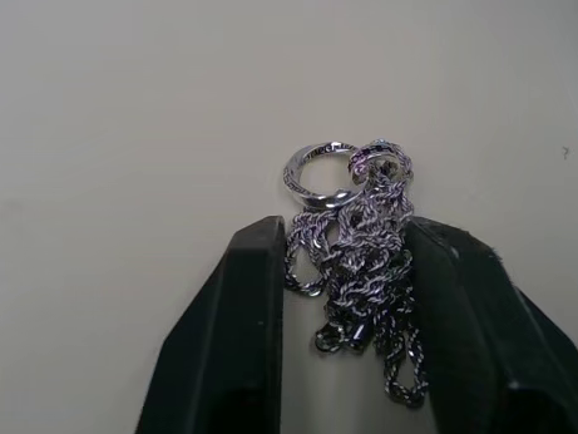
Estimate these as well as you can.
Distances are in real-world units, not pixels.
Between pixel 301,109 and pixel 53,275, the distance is 7 centimeters.
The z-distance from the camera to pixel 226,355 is 6 centimeters.
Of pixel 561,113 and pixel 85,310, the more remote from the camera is pixel 561,113.
